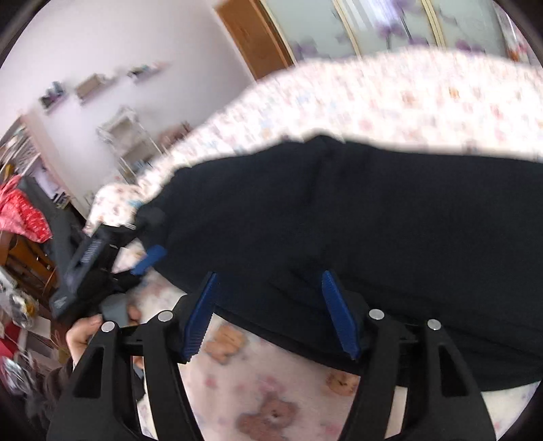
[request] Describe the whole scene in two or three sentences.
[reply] A dark garment lies spread out on pale bedding with a floral pattern. Black gripper jaws reach in from the bottom edge, and a hand at the left holds another black device. The background is blurry, with a pale wall and a brown panel behind the bed.
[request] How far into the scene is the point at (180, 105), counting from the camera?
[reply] 2082 millimeters
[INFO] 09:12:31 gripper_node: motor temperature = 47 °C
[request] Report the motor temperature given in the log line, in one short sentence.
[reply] The motor temperature is 47 °C.
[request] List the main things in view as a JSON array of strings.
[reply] ["dark garment", "floral bedding", "black gripper jaws", "black hand-held device", "hand", "wall"]
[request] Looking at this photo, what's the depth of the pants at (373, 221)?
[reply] 149 millimeters
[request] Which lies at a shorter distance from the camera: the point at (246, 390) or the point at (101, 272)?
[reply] The point at (246, 390)
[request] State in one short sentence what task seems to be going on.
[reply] Someone seems to be using hand-held grippers to handle or fold a dark garment on a bed.
